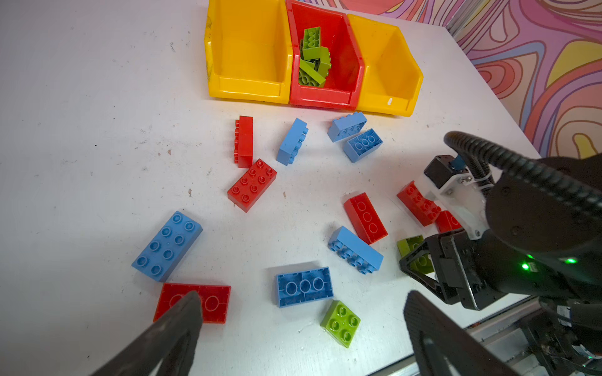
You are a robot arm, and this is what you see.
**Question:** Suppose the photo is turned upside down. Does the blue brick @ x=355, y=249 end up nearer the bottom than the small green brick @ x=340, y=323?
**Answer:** yes

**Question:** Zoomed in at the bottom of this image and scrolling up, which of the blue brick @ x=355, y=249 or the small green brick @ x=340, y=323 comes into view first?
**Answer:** the small green brick

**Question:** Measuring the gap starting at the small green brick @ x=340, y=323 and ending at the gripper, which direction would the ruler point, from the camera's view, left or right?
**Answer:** left

